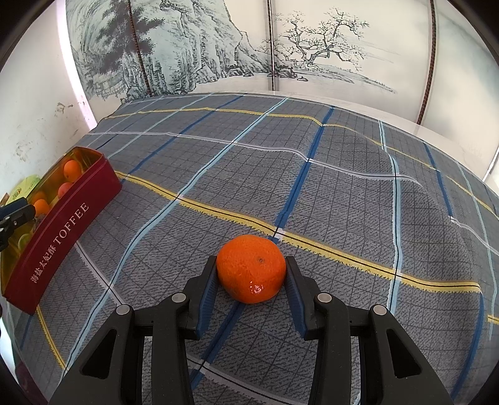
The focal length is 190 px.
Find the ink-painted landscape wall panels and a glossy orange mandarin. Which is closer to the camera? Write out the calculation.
Ink-painted landscape wall panels: pixel (218, 47), depth ≈ 43.9 cm
Glossy orange mandarin: pixel (251, 273), depth ≈ 9.6 cm
Depths: 9.6 < 43.9
Answer: glossy orange mandarin
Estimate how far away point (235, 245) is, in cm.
10.9
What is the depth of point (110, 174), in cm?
18.0
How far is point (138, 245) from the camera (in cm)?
14.7
